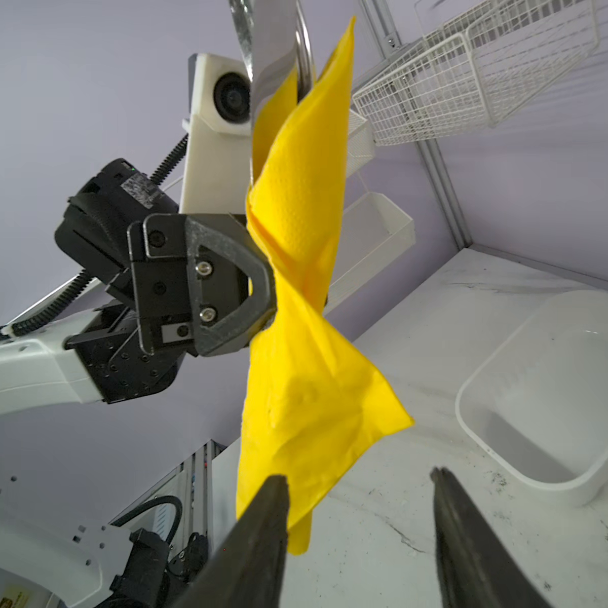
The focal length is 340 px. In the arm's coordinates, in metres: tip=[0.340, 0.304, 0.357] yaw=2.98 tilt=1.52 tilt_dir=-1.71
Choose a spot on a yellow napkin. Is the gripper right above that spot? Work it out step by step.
Yellow napkin: at (322, 406)
Spot straight below the gripper: below the picture
Error right in the picture ≈ -0.008 m
Error up in the picture ≈ 0.026 m
Picture right, in the arm's axes = (cos(yaw), sin(yaw)) = (cos(2.98), sin(2.98)) = (-0.987, 0.161)
Picture up, in the arm's axes = (-sin(yaw), cos(yaw)) = (-0.161, -0.987)
Move = error right * picture right + error up * picture up = -0.008 * (-0.987, 0.161) + 0.026 * (-0.161, -0.987) = (0.004, -0.027) m
New position = tip + move = (0.340, 0.304) + (0.004, -0.027) = (0.344, 0.277) m
Distance to move = sqrt(0.004^2 + (-0.027)^2) = 0.027 m
Lined up (within 0.02 m)? 0.027 >= 0.02, so no
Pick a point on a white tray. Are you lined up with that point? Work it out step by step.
White tray: at (565, 397)
Spot straight below the gripper: below the picture
Error right in the picture ≈ 0.129 m
Error up in the picture ≈ 0.251 m
Picture right, in the arm's axes = (cos(yaw), sin(yaw)) = (cos(2.98), sin(2.98)) = (-0.987, 0.161)
Picture up, in the arm's axes = (-sin(yaw), cos(yaw)) = (-0.161, -0.987)
Move = error right * picture right + error up * picture up = 0.129 * (-0.987, 0.161) + 0.251 * (-0.161, -0.987) = (-0.168, -0.227) m
New position = tip + move = (0.340, 0.304) + (-0.168, -0.227) = (0.172, 0.077) m
Distance to move = sqrt((-0.168)^2 + (-0.227)^2) = 0.282 m
Lined up (within 0.02 m)? 0.282 >= 0.02, so no
